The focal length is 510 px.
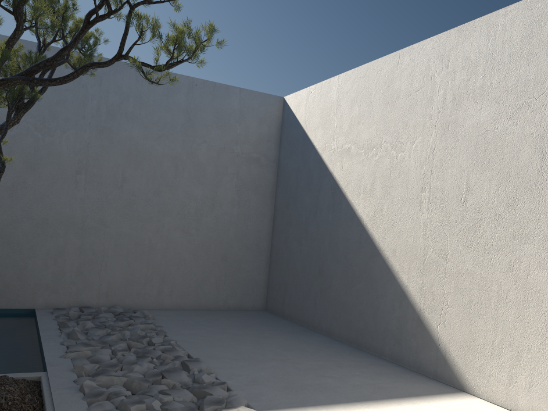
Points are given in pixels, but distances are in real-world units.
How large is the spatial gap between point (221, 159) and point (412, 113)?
8.58 ft

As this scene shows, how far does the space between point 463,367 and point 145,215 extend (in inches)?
149

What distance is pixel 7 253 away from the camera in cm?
527

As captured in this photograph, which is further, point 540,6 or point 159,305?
point 159,305

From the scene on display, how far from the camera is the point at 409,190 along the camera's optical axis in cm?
438

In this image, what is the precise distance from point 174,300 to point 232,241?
3.31 ft

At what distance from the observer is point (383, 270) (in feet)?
15.0

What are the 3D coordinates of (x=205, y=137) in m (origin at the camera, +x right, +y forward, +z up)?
(-0.82, 6.23, 0.81)

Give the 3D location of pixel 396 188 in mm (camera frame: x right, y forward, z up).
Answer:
(1082, 4542, 153)

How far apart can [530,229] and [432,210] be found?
90 centimetres

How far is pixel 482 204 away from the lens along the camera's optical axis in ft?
12.1

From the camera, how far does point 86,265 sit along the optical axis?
5.61 meters

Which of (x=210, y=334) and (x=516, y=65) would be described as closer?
(x=516, y=65)

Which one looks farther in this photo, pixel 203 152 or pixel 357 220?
pixel 203 152

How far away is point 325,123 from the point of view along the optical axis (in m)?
5.73

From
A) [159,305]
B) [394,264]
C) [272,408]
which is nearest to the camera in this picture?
[272,408]

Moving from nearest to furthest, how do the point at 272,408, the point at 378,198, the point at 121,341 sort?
1. the point at 272,408
2. the point at 121,341
3. the point at 378,198

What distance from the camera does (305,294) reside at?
5735 mm

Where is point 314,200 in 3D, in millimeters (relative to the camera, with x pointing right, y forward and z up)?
(450, 5775, 57)

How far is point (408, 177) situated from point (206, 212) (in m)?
2.70

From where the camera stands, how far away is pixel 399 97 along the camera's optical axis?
183 inches

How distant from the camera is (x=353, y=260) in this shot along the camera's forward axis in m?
4.99

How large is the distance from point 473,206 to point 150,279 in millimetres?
3717
